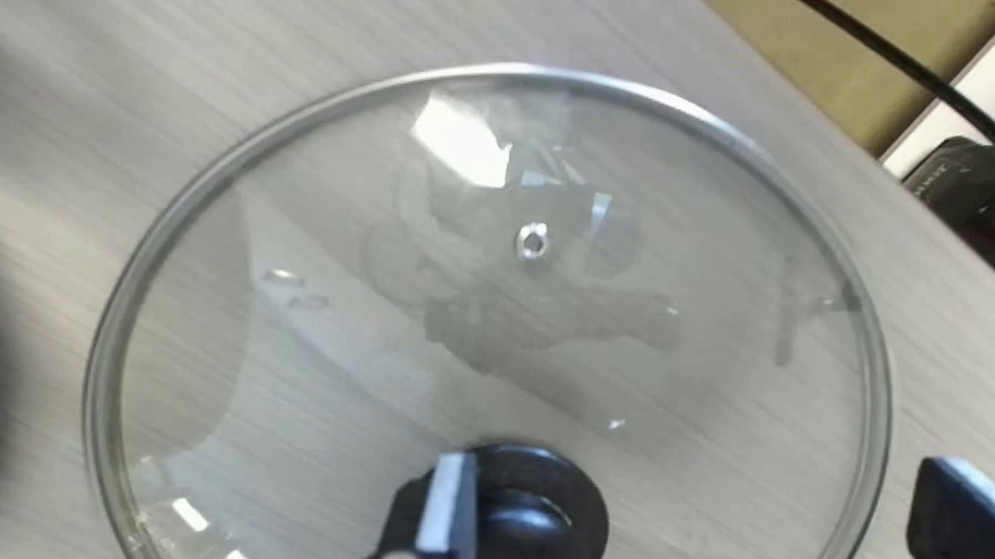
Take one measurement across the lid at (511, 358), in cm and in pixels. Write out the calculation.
Actual size ≈ 22.8 cm
Opposite edges: (100, 328), (887, 387)
Apparent size = √((887 − 100)² + (387 − 328)²) = 789 px
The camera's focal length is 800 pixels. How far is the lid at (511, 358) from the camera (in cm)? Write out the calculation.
Distance from the camera = focal length × actual size / apparent size = 800 × 22.8 / 789 = 23.1 cm
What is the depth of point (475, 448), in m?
0.23
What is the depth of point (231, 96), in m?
0.20
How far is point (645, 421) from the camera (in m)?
0.24
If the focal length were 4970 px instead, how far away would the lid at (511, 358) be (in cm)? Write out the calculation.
Distance from the camera = focal length × actual size / apparent size = 4970 × 22.8 / 789 = 143.6 cm
